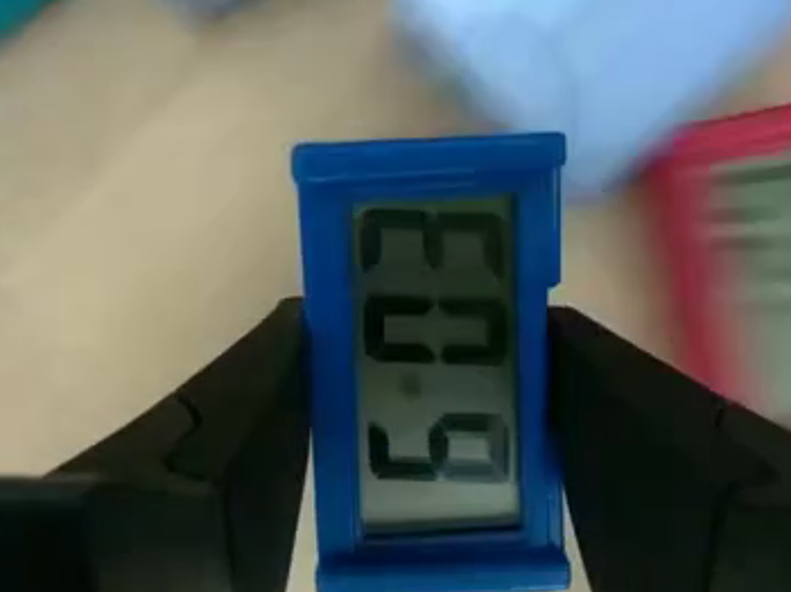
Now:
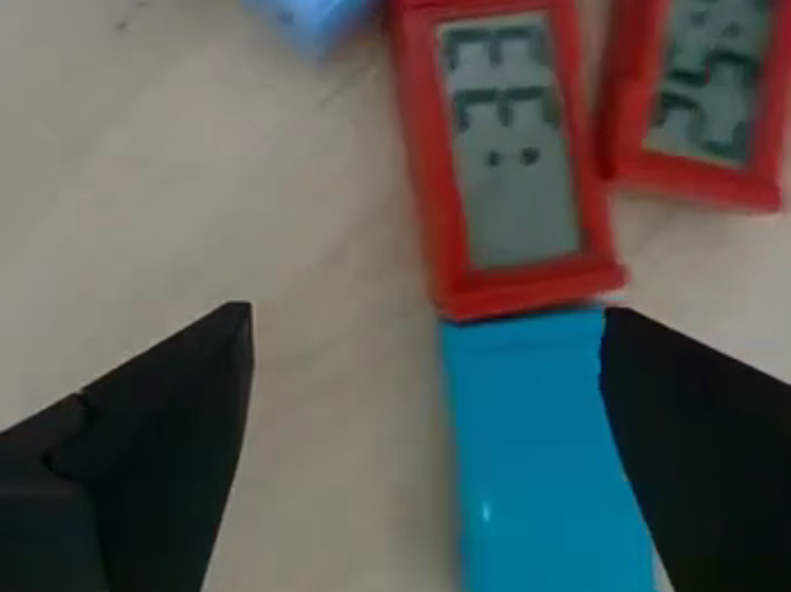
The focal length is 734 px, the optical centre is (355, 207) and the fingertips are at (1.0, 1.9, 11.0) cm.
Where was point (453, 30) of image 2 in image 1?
[723, 175]
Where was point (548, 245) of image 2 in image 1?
out of view
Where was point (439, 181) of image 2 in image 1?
[699, 330]
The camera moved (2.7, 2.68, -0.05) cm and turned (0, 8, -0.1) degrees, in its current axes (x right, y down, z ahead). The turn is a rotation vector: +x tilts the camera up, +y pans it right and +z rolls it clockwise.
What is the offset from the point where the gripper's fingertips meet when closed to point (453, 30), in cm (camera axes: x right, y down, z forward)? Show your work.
Same point in image 1: (723, 175)
Lens distortion: small
Corrected for the turn = (723, 175) rotated by (0, -8, 0.1) degrees = (602, 177)
Parallax in x = 602 - 453 = 149 px
Pixels from centre = 602 - 355 = 247 px
Depth = (focal length · move right - pixels from centre · move ahead) / parallax = (734 · 2.7 - 247 · (-0.05)) / 149 = (1981.8 - (-12.35)) / 149 = 1994.15 / 149 = 13.4 cm
Right of the camera = (x - centre x) · depth / focal length = (453 - 355) · 13.4 / 734 = 1.8 cm
Down from the camera = (y - centre y) · depth / focal length = (30 - 207) · 13.4 / 734 = -3.2 cm
Offset = (right, down, depth) - fingertips = (1.8, -3.2, 13.4) - (1.0, 1.9, 11.0) = (0.8, -5.1, 2.4) cm
Between the fingers? no
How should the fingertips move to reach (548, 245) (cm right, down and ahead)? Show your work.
Same point in image 1: out of view, so can't triangulate
Depth ≈ 13.8 cm
Right of the camera = (x - centre x) · depth / focal length = (548 - 355) · 13.8 / 734 = 3.6 cm
Down from the camera = (y - centre y) · depth / focal length = (245 - 207) · 13.8 / 734 = 0.7 cm
Offset = (right, down, depth) - fingertips = (3.6, 0.7, 13.8) - (1.0, 1.9, 11.0) = (2.6, -1.2, 2.8) cm
Between the fingers? no
